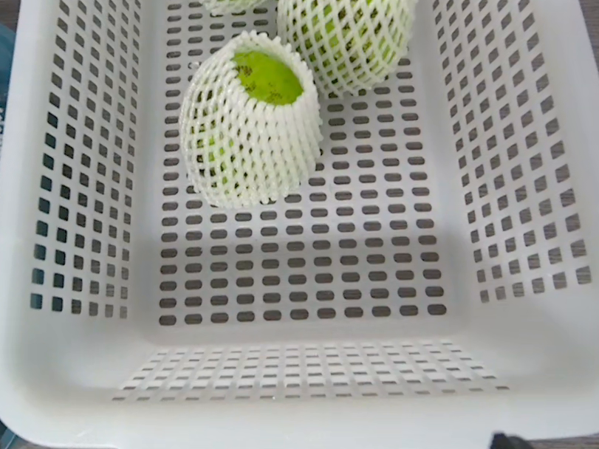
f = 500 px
The range from the camera to the spot at pixel x=380, y=35 is 27 cm.
distance from the spot at pixel x=380, y=35 to the spot at pixel x=557, y=20 is roughly 8 cm
The spot at pixel x=21, y=352 lies at a distance from the spot at pixel x=557, y=304 of about 23 cm.
Of the spot at pixel x=404, y=89 and the spot at pixel x=21, y=352, the camera is closer to the spot at pixel x=21, y=352.
The Euclidean distance from the spot at pixel x=306, y=41 to the spot at pixel x=404, y=89 measures 8 cm.
